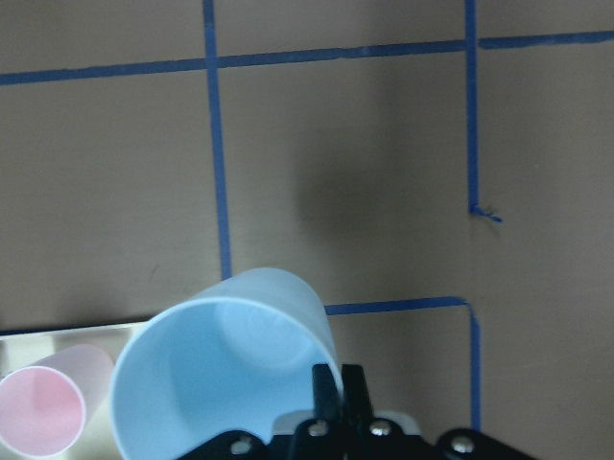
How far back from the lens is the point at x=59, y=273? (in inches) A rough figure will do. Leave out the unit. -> 17
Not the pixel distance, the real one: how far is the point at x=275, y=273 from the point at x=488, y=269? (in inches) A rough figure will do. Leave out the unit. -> 11
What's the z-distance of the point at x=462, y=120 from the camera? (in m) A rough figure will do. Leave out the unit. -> 0.42
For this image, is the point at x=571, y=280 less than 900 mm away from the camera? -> yes
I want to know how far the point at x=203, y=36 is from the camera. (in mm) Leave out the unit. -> 408
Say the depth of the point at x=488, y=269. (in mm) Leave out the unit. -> 432
